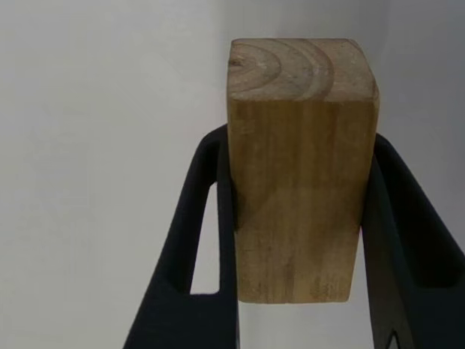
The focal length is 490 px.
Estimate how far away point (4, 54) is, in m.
0.166
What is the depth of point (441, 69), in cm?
15.3
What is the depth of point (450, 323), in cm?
7.1
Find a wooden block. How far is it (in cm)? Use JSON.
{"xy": [303, 89], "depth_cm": 9.8}
